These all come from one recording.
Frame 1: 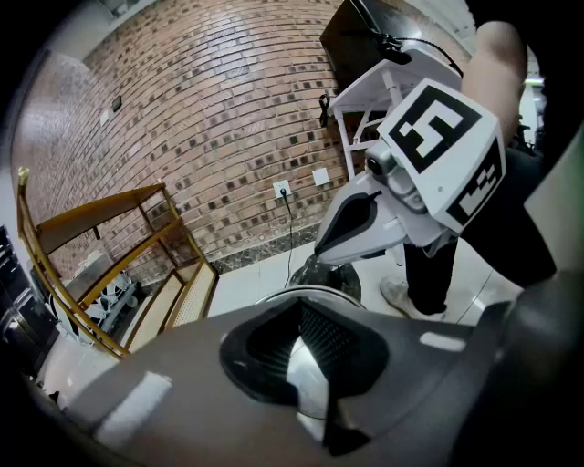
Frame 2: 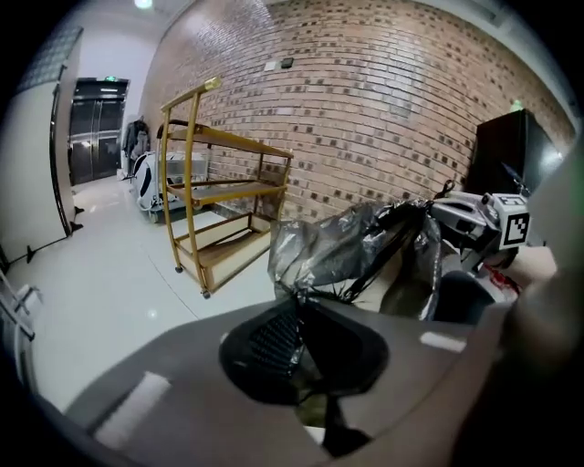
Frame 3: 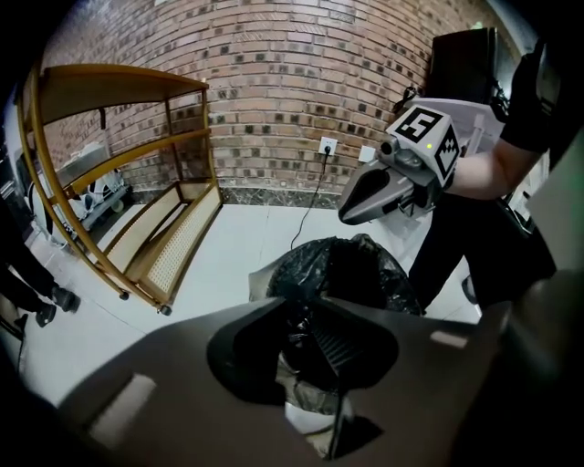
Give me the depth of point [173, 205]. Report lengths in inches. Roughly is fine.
26in
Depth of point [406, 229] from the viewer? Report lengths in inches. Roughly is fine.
28in
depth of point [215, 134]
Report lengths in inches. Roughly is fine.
23in
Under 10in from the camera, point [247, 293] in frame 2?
no
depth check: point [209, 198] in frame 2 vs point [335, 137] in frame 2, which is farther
point [335, 137] in frame 2
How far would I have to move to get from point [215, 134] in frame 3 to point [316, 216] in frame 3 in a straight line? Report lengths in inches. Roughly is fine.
29in
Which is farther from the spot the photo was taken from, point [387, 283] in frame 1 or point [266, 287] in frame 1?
point [266, 287] in frame 1
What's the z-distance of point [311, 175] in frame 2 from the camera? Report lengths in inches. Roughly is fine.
35in
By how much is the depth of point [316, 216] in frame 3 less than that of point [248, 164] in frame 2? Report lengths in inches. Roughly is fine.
8in
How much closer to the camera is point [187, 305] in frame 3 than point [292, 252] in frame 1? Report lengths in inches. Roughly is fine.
20in
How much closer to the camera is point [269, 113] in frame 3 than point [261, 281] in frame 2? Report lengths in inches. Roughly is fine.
7in
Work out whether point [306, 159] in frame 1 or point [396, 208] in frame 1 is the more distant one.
point [306, 159] in frame 1
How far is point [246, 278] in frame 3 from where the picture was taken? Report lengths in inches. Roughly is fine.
19in
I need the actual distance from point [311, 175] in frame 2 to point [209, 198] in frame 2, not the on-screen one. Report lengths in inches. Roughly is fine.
27in
